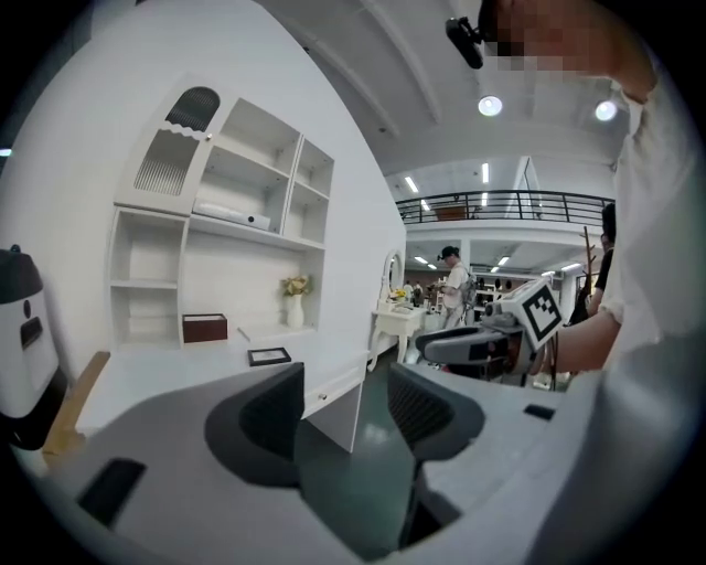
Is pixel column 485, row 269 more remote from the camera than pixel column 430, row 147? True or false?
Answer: True.
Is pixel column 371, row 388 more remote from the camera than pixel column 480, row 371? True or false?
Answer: True.
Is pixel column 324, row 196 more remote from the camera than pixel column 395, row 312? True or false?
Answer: False.
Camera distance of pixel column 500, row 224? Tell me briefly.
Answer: From the lens, pixel column 500, row 224 is about 316 centimetres away.
